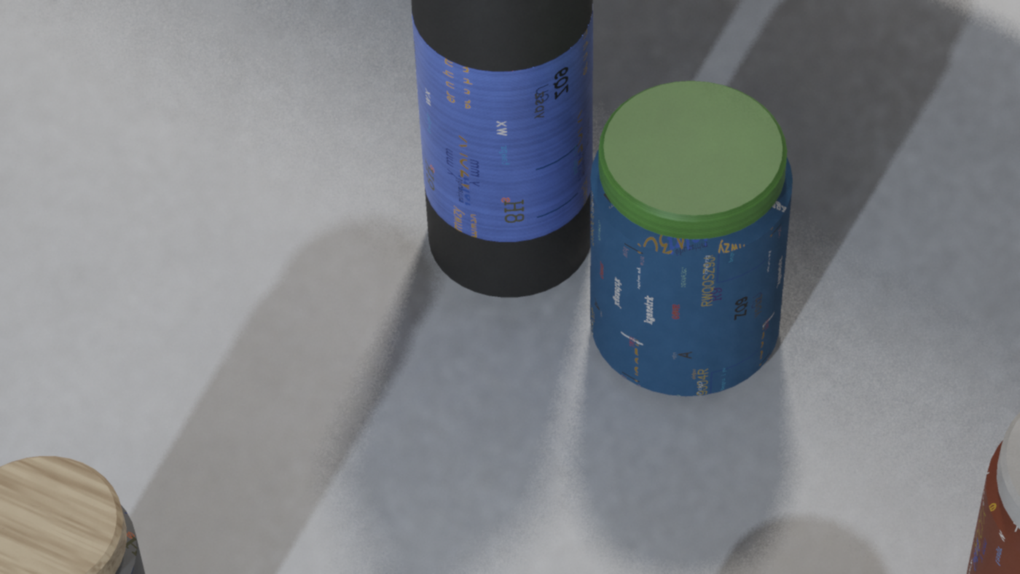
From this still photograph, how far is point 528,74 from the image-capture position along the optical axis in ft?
3.647

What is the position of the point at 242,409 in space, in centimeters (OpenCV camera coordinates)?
(-11.8, 5.4, 119.0)

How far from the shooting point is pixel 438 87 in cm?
113.2

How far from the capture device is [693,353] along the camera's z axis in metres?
1.157

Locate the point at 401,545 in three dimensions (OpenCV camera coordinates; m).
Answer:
(-0.046, 0.109, 1.144)

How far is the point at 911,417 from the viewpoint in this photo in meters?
1.179

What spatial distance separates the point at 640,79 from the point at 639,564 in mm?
278

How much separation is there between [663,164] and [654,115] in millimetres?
27

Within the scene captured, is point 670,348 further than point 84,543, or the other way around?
point 670,348

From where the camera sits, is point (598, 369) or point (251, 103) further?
point (251, 103)

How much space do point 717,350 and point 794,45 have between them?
22.3cm

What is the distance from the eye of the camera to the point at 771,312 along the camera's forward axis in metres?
1.166

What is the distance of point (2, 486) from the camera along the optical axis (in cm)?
98.8

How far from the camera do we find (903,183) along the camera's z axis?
1263 millimetres

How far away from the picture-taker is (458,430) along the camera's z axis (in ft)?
3.872

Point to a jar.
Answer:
(688, 237)

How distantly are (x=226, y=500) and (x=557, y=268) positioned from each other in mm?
185
